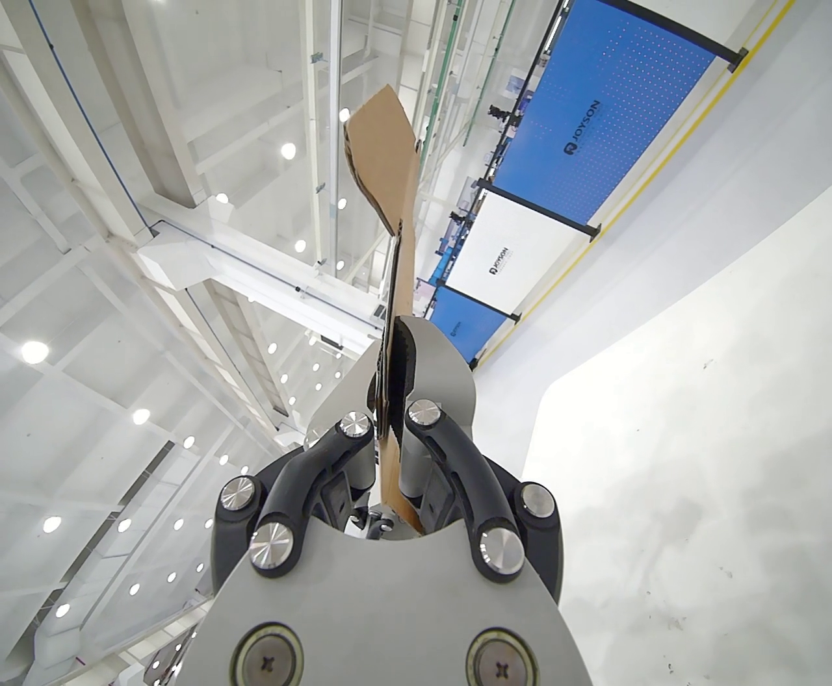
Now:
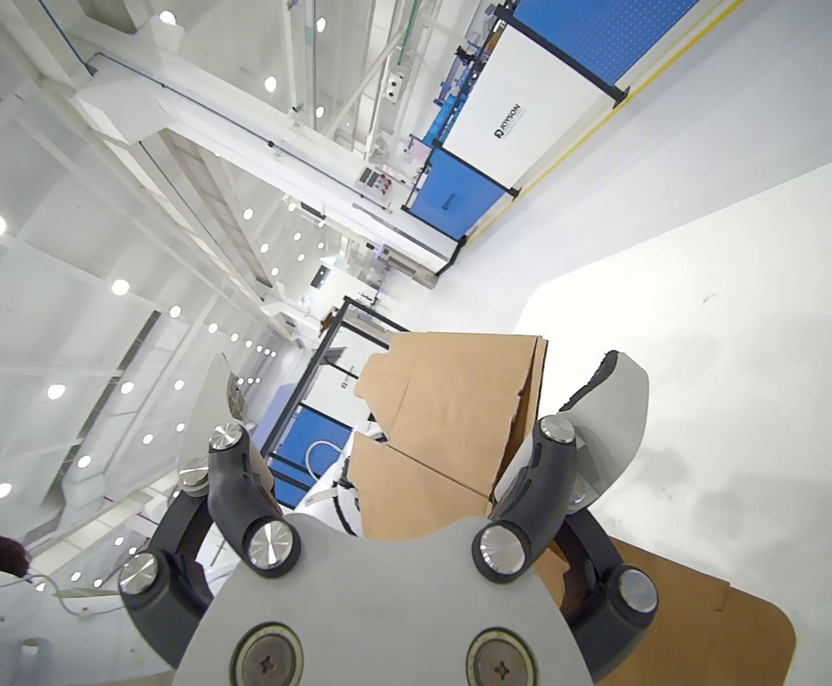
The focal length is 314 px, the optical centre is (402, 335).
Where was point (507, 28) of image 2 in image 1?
[489, 195]
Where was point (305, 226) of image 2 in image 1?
[324, 357]
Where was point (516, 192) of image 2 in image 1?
[517, 317]
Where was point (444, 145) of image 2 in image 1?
[447, 283]
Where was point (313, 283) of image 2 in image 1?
hidden
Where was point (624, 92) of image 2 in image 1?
[597, 228]
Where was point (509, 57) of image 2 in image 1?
[493, 214]
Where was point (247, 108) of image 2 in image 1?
[281, 262]
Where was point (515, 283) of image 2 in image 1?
[530, 400]
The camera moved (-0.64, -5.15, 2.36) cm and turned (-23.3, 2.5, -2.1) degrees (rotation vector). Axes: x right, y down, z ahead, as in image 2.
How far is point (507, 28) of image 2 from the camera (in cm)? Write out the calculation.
Match in image 1: (489, 195)
Lens distortion: too large to triangulate
Estimated depth ≈ 221.1 cm
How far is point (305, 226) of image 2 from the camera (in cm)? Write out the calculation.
Match in image 1: (324, 357)
Lens distortion: small
With the camera's turn undone = (324, 357) rotated by (23.3, -2.5, 2.1) degrees = (306, 221)
Shift in y = 221 - 226 = -5 px, too small to triangulate
Estimated depth ≈ 566.6 cm
